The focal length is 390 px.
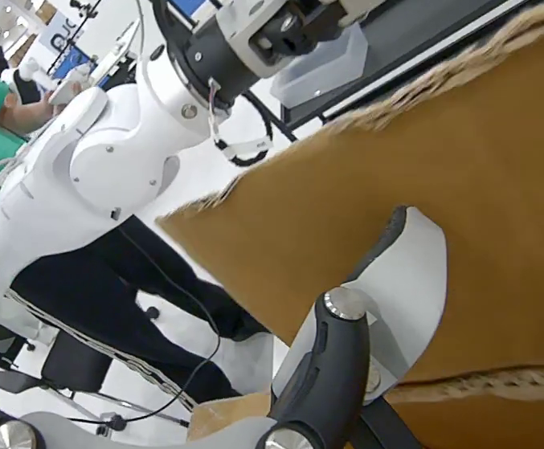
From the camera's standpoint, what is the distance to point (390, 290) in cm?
10.0

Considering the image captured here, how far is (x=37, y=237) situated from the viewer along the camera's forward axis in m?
0.329

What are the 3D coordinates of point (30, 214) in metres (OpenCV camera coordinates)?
(-0.220, -0.005, 0.311)

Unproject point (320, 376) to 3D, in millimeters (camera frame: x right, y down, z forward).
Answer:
(8, 29, 79)

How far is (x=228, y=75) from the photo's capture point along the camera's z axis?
0.832 feet

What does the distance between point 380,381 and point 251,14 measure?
216mm

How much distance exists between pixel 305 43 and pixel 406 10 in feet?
3.797

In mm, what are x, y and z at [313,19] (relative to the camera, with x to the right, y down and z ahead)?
(23, -111, 212)

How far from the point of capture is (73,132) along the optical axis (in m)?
0.286

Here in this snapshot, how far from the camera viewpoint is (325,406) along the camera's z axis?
7.5 centimetres

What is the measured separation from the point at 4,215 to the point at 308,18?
31.1 centimetres

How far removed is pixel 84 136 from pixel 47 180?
5.4 cm

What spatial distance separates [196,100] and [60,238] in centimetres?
19.5

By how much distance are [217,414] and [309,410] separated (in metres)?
0.200

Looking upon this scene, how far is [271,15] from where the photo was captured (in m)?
0.227

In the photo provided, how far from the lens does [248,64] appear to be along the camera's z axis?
0.243 m

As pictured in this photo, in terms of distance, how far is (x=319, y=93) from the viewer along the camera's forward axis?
3.996 ft

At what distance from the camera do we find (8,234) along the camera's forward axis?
1.065 feet
